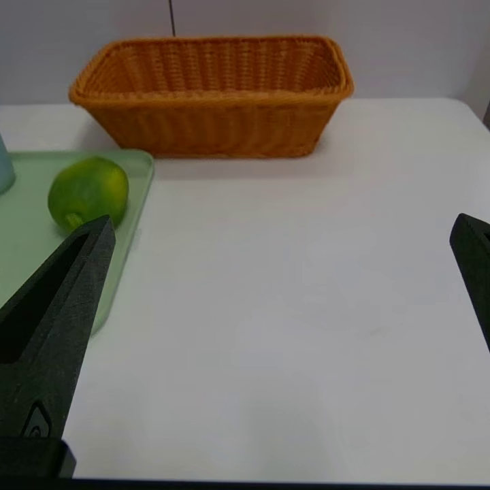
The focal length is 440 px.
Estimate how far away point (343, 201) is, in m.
0.439
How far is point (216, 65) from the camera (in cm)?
57.7
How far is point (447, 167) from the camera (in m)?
0.481
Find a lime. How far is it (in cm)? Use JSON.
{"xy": [90, 186], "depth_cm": 36.8}
